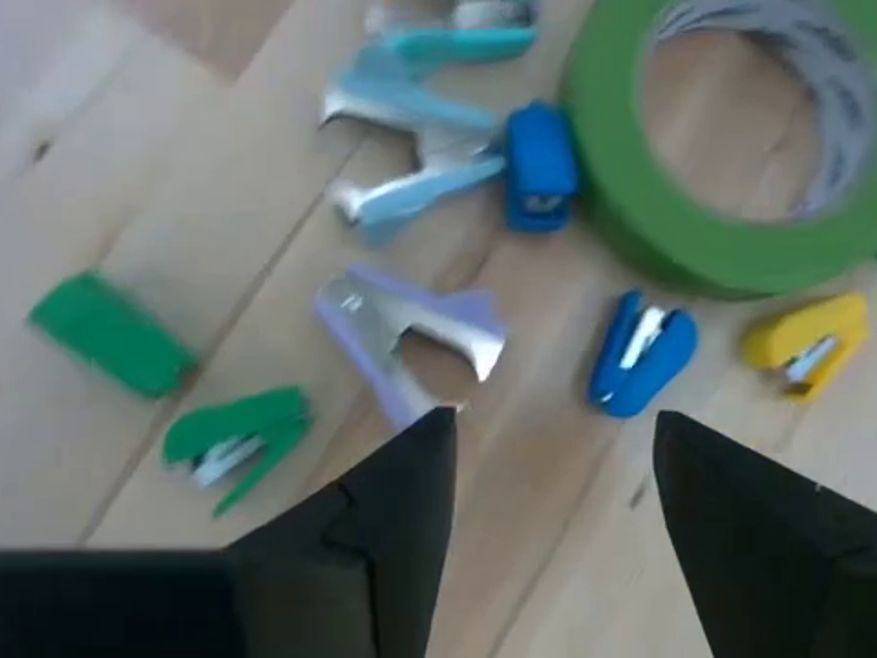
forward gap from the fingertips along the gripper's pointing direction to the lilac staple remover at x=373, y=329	67 mm
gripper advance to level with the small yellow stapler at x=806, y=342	80 mm
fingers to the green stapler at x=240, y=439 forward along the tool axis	49 mm
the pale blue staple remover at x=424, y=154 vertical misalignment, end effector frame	Up 43 mm
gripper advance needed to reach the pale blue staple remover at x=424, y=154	89 mm
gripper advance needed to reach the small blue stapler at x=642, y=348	75 mm
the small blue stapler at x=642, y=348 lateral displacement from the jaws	Right 32 mm
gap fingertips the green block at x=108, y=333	127 mm
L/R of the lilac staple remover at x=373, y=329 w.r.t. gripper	Left
